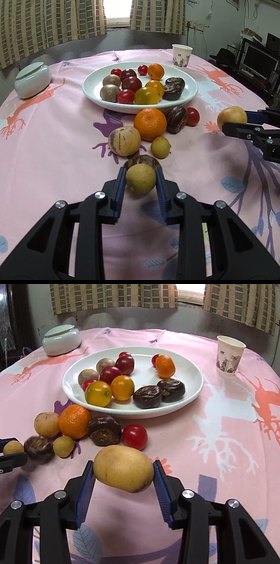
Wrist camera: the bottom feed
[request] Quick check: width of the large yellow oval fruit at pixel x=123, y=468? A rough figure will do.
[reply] 30 mm
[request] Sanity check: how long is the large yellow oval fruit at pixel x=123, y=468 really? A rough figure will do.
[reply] 43 mm
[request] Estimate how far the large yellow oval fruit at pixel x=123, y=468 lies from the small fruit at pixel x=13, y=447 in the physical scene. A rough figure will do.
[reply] 142 mm
